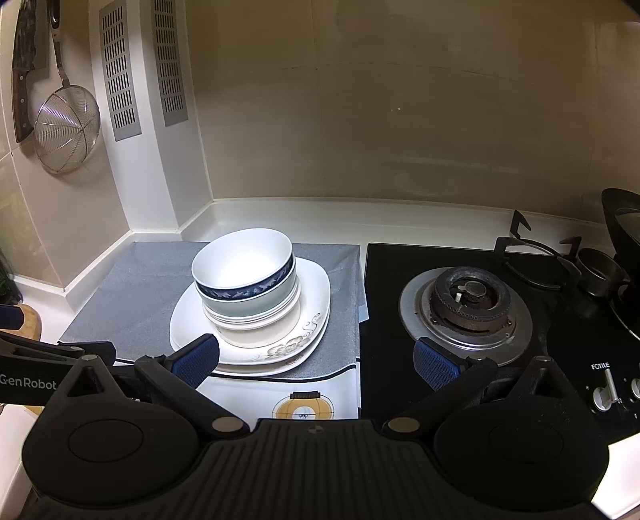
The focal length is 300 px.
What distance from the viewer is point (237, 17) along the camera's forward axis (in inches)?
16.94

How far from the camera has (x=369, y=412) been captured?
0.936ft

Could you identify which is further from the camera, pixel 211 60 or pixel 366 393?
pixel 211 60

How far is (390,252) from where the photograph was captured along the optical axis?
1.762ft

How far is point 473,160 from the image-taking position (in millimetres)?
538

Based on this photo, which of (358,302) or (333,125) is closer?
(358,302)

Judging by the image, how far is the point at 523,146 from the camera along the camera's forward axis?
49.3 cm

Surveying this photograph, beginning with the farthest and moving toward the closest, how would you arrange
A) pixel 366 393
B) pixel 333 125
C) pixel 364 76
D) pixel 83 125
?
1. pixel 333 125
2. pixel 364 76
3. pixel 83 125
4. pixel 366 393

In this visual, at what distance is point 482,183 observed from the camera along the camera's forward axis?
0.561 metres

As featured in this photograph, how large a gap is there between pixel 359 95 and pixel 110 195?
556 millimetres

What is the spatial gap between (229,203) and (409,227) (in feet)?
1.353

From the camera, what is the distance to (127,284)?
1.643 ft

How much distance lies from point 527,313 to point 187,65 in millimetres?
787

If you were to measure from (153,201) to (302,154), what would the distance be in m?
0.329

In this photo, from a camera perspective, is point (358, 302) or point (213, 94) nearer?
point (358, 302)

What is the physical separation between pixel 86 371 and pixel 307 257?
1.557ft

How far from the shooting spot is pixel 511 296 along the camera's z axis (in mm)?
400

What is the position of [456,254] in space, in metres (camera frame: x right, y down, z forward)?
(0.254, -0.029, 0.517)

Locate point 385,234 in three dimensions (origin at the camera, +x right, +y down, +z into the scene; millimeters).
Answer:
(133, -74, 598)

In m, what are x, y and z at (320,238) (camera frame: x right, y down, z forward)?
(0.000, -0.064, 0.605)

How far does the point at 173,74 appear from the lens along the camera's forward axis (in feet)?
1.497

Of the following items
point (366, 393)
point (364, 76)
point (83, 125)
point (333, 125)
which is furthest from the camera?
point (333, 125)

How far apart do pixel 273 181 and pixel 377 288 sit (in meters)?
0.345
